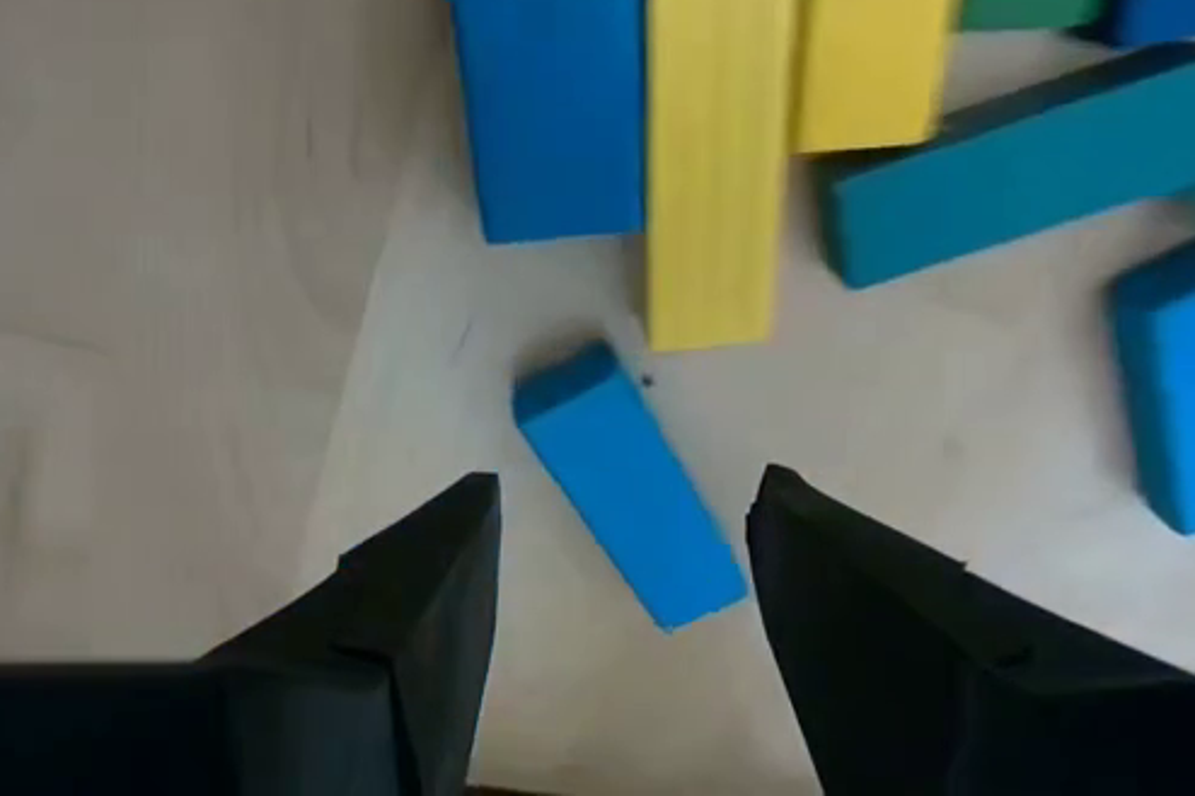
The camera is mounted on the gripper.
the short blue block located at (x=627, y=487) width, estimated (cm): 2.5
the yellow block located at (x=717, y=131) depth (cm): 13.2
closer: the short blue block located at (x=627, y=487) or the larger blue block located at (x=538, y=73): larger blue block
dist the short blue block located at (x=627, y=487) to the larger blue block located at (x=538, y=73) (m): 0.086
